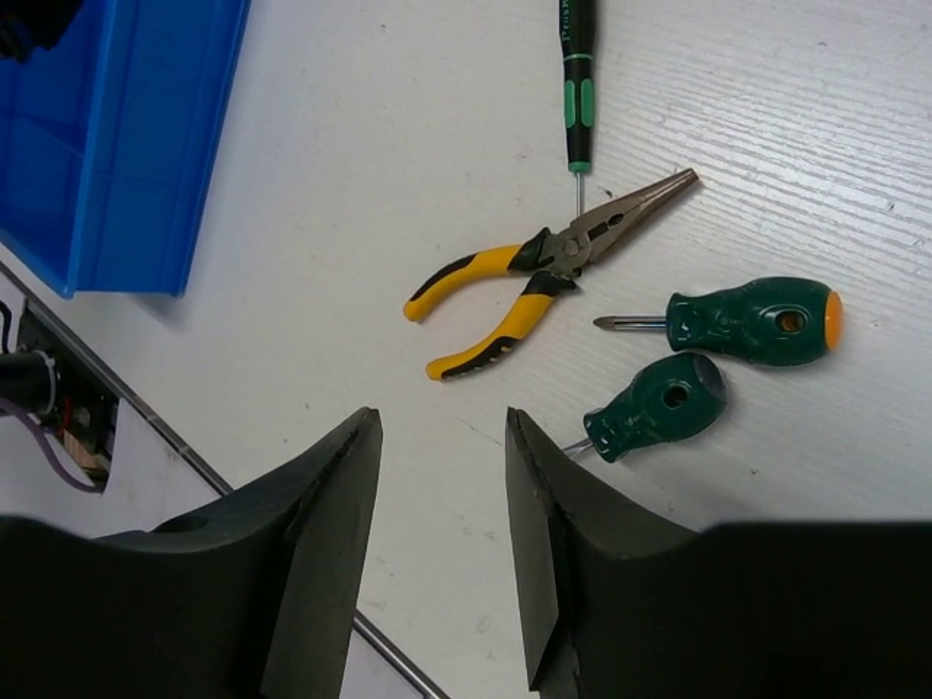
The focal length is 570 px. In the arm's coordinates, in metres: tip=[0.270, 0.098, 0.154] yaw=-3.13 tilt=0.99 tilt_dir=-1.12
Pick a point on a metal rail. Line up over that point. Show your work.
Metal rail: pixel (385, 647)
Going straight down, the gripper lands at: (618, 387)
Offset right in the picture ~ -0.149 m
Offset up in the picture ~ -0.174 m
Picture right, in the arm's axes = (cos(yaw), sin(yaw)) = (cos(-3.13), sin(-3.13)) = (-1.000, -0.012)
Picture up, in the arm's axes = (-sin(yaw), cos(yaw)) = (0.012, -1.000)
Move = offset right * picture right + offset up * picture up = -0.149 * (-1.000, -0.012) + (-0.174) * (0.012, -1.000) = (0.147, 0.176) m
Target = tip + move = (0.270, 0.098) + (0.147, 0.176) = (0.417, 0.274) m
Distance to move = sqrt(0.147**2 + 0.176**2) = 0.229 m
Lined up before moving (within 0.02 m)? 0.229 >= 0.02, so no
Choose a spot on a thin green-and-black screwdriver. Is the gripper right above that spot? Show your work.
Thin green-and-black screwdriver: pixel (577, 73)
Going straight down, the gripper lands at: (618, 387)
Offset right in the picture ~ -0.016 m
Offset up in the picture ~ 0.144 m
Picture right, in the arm's axes = (cos(yaw), sin(yaw)) = (cos(-3.13), sin(-3.13)) = (-1.000, -0.012)
Picture up, in the arm's axes = (-sin(yaw), cos(yaw)) = (0.012, -1.000)
Move = offset right * picture right + offset up * picture up = -0.016 * (-1.000, -0.012) + 0.144 * (0.012, -1.000) = (0.018, -0.144) m
Target = tip + move = (0.270, 0.098) + (0.018, -0.144) = (0.288, -0.046) m
Distance to move = sqrt(0.018**2 + (-0.144)**2) = 0.145 m
Lined up (within 0.02 m)? 0.145 >= 0.02, so no
